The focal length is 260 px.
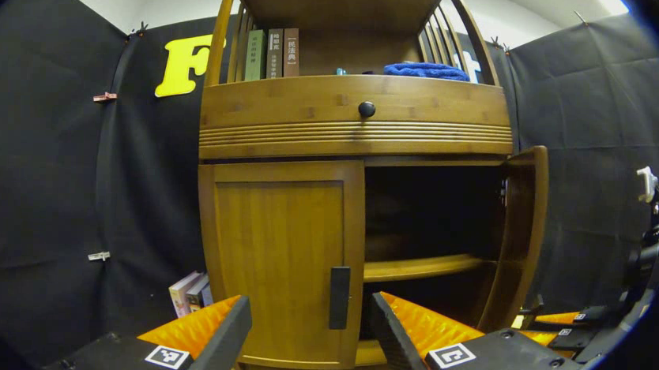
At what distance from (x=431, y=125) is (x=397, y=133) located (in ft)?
0.20

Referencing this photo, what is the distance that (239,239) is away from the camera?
39.7 cm

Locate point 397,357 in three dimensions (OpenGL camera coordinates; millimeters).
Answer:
(32, -87, -84)

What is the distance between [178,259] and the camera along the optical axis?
0.81 m

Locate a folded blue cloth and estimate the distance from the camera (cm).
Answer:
(426, 70), 45.1 cm

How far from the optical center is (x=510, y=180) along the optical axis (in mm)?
358

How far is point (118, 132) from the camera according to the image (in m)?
0.72

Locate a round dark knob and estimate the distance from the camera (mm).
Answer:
(367, 109), 355 mm

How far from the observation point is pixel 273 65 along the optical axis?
0.58m

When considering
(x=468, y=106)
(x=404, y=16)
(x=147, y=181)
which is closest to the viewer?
(x=468, y=106)

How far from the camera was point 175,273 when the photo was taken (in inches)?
32.14

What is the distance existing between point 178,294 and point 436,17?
1.15 metres

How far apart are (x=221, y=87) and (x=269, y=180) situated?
20.8cm

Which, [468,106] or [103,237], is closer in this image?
[468,106]

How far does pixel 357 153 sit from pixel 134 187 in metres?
0.88

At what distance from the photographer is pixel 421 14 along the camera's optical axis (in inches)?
23.12

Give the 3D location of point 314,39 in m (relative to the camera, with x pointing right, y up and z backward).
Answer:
(-0.043, 0.569, -0.738)

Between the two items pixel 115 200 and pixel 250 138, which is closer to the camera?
pixel 250 138

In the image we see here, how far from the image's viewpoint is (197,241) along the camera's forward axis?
0.82m
